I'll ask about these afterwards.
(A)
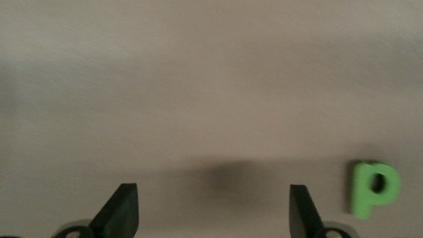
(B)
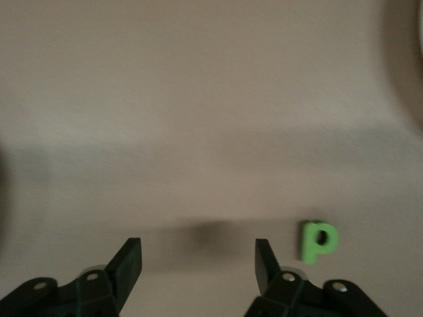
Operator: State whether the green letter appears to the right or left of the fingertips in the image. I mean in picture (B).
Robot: right
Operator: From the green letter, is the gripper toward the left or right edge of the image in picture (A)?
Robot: left
